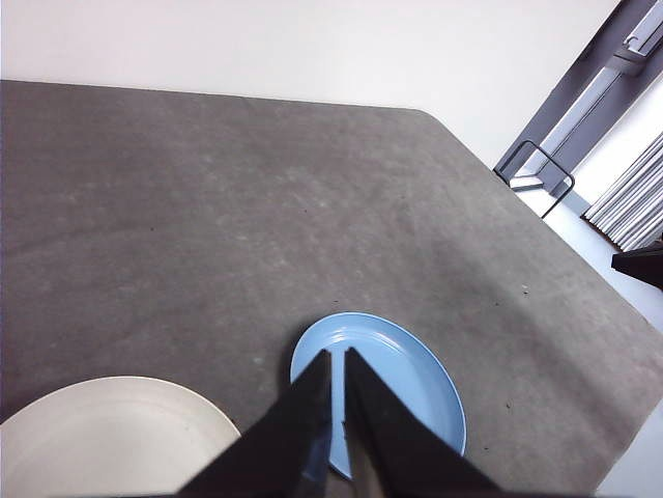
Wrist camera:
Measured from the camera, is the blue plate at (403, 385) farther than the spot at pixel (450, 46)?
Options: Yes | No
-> No
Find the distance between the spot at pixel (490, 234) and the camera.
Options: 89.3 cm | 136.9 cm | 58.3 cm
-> 89.3 cm
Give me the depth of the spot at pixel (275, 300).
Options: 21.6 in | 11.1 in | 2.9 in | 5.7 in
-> 21.6 in
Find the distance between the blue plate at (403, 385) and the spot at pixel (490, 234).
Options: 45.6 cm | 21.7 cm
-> 45.6 cm
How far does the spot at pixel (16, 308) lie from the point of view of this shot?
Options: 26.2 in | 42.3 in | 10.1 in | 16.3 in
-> 16.3 in
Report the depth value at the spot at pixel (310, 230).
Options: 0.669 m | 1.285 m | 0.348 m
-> 0.669 m
